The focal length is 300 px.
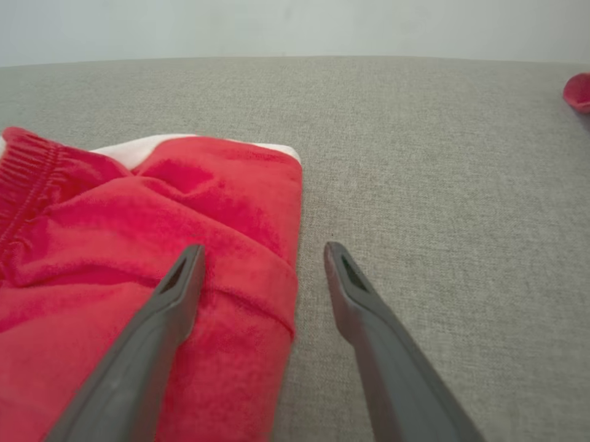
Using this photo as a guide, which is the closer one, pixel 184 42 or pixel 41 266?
pixel 41 266

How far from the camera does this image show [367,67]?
284 millimetres

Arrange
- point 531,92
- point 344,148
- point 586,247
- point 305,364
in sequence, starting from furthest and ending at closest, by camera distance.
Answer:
point 531,92 → point 344,148 → point 586,247 → point 305,364

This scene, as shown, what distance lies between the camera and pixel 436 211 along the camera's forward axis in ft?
0.519

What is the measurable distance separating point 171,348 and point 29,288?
75 millimetres

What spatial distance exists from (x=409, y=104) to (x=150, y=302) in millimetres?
222

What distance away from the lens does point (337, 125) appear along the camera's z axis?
8.38 inches

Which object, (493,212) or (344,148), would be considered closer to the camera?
(493,212)

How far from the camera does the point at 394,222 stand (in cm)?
15.4

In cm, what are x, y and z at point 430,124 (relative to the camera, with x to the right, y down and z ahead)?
(8.9, -6.4, 21.0)

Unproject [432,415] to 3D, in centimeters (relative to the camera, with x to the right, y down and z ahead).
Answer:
(2.6, 3.7, 5.5)

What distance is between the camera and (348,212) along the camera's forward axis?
16.0 cm

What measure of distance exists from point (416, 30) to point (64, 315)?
509 millimetres

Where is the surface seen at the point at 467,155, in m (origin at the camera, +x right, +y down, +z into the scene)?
(0.101, -0.038, 0.187)

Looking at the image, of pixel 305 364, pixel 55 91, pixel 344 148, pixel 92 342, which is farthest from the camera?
pixel 55 91

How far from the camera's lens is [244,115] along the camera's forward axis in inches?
8.97

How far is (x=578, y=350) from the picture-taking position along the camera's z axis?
114mm

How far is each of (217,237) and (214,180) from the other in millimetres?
29

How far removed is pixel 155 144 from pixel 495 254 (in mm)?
170

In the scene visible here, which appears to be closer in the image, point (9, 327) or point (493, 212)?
point (9, 327)

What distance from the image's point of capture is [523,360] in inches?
4.43

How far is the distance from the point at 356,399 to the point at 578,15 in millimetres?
540

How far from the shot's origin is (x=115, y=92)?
27.4 cm
